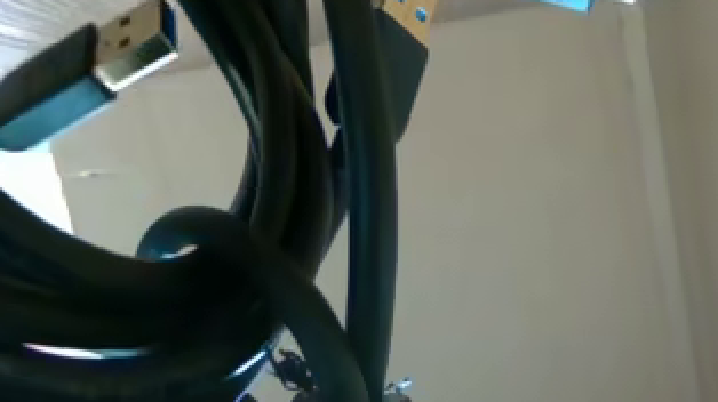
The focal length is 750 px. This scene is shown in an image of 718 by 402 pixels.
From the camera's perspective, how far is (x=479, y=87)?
3.139 ft

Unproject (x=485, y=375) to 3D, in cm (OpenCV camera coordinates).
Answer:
(17.2, 23.6, 101.5)

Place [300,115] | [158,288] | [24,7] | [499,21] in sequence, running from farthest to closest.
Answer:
[499,21] → [24,7] → [300,115] → [158,288]

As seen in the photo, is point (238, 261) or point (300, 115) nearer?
point (238, 261)

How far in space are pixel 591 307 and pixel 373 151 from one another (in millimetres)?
970

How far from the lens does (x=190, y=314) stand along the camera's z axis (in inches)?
4.02

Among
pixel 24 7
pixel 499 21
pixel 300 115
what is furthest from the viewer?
pixel 499 21

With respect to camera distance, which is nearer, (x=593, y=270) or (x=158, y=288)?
(x=158, y=288)

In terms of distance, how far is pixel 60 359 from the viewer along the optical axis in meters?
0.093

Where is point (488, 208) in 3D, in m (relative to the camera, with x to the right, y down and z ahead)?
(0.170, 0.010, 0.980)

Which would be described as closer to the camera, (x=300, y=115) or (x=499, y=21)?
(x=300, y=115)

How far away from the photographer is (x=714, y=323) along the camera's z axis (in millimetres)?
969

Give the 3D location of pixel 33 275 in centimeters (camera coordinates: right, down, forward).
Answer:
(-3.9, 0.9, 8.8)

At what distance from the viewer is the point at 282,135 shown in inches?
4.80

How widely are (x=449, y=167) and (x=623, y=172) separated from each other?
23.2 centimetres

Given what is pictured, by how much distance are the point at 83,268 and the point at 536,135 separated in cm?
92.3

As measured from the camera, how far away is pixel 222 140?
37.77 inches

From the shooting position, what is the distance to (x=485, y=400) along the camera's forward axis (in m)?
1.021

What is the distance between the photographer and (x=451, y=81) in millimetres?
954

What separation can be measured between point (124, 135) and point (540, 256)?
0.569 meters

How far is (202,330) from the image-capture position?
0.334 ft

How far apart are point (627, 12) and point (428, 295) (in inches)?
17.86
